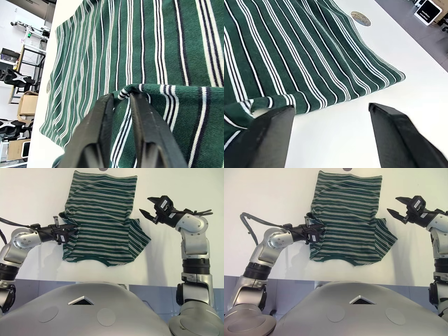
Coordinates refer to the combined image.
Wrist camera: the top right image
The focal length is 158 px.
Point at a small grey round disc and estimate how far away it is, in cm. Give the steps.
Pixel: (361, 18)
Edges: (351, 12), (370, 25)
Apparent span = sqrt((370 - 351)^2 + (25 - 12)^2) = 23 px
True span ≈ 5.5 cm
Distance from the camera = focal length * true span / apparent span = 158 * 5.5 / 23 = 37.8 cm
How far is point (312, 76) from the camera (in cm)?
20.2
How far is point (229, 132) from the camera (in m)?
0.12
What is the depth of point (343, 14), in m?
0.33
